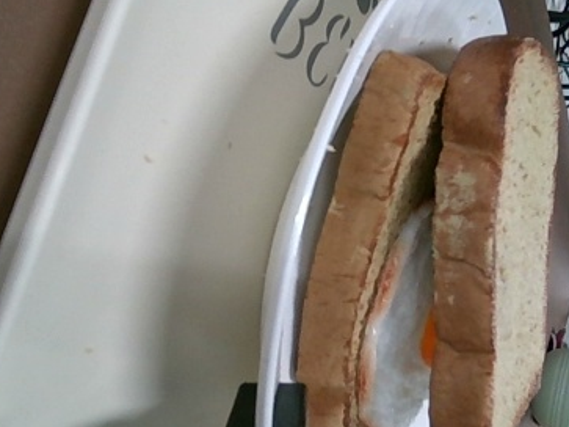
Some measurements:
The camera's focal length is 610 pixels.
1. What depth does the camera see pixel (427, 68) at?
about 16.0cm
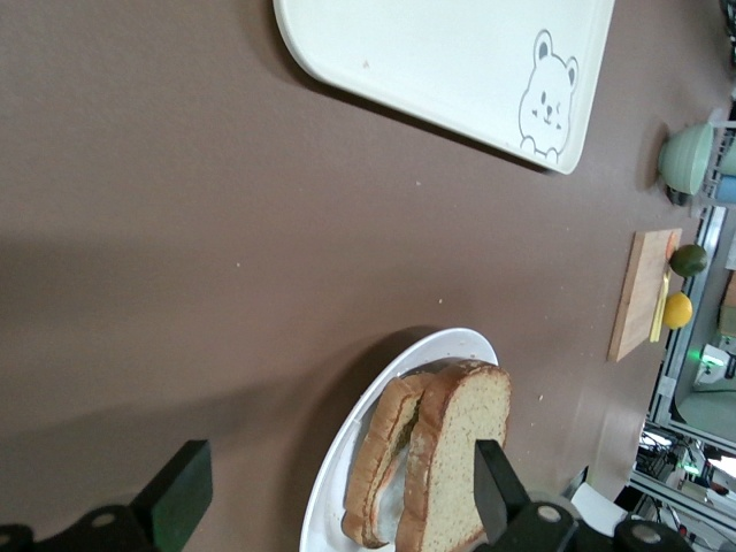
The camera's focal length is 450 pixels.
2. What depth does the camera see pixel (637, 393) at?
about 113.0cm
